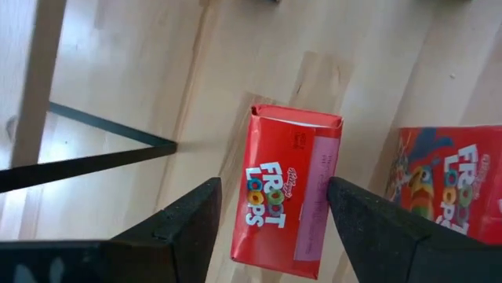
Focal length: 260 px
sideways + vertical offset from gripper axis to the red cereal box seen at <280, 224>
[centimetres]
right 0.1 cm, down 1.4 cm

